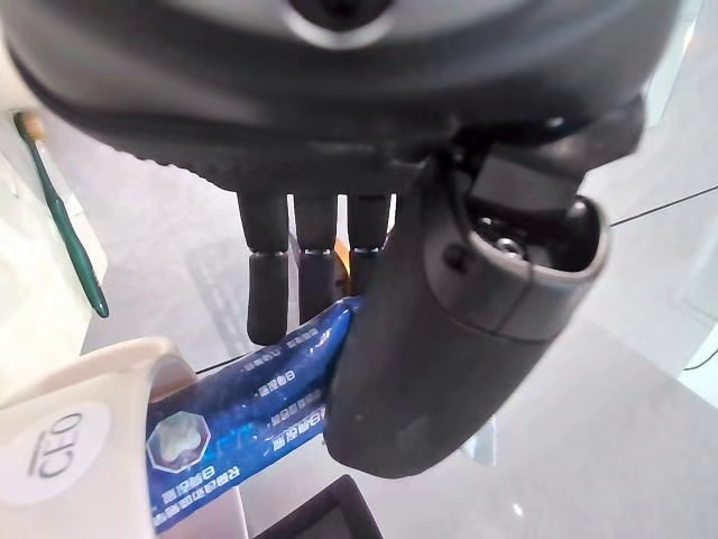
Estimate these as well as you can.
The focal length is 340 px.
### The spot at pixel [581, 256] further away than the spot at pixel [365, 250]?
No

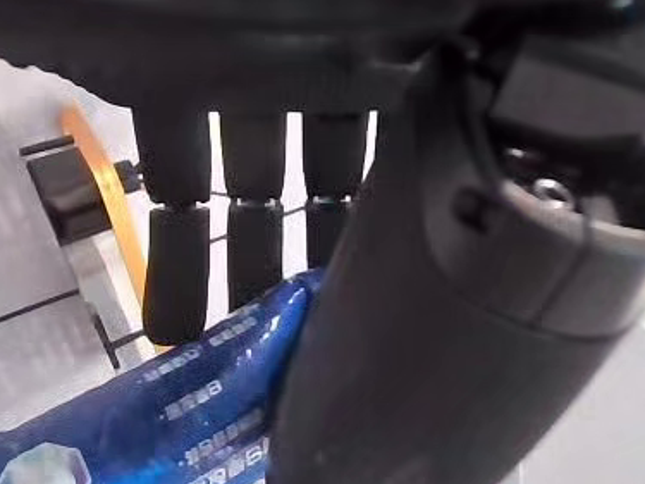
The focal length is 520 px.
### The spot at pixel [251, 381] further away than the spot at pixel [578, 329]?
Yes

